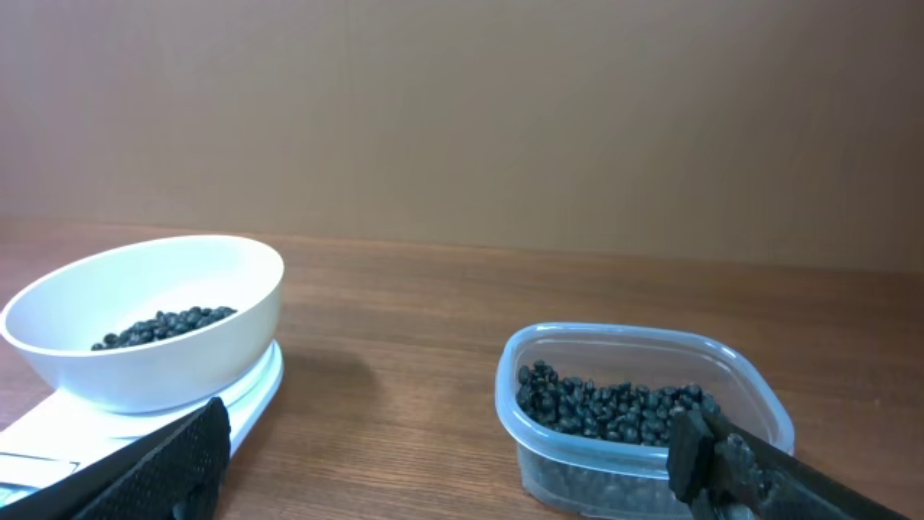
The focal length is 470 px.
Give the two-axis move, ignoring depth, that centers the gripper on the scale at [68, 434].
25.2 cm left; 15.6 cm down
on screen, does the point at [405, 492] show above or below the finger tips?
below
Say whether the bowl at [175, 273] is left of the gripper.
yep
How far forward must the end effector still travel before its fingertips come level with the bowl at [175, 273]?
roughly 27.9 cm
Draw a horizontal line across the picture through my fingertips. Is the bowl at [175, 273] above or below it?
above
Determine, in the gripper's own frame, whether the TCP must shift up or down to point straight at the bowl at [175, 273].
down
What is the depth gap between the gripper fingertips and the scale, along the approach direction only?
roughly 15.2 cm
